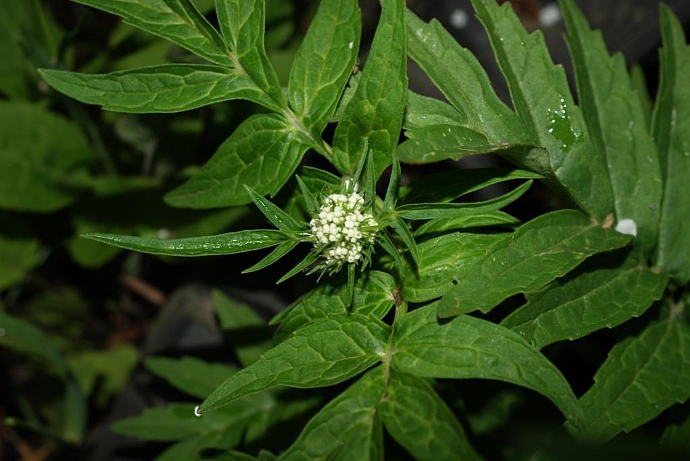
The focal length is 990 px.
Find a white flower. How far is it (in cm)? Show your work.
Position in the image: (343, 228)
Endpoints: (339, 264), (347, 196)
Size in pixels = √((347 - 339)² + (264 - 196)²) = 68 px
True size ≈ 1.8 cm
Depth = focal length × true size / size in pixels = 990 × 1.8 / 68 = 26.2 cm
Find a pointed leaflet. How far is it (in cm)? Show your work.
Position in the image: (157, 87)
Endpoints: (44, 79), (275, 103)
Size in pixels = √((275 - 44)² + (103 - 79)²) = 232 px
True size ≈ 6.6 cm
Depth = focal length × true size / size in pixels = 990 × 6.6 / 232 = 28.2 cm
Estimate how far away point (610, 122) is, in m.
0.323
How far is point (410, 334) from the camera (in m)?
0.268
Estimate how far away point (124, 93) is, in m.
0.276
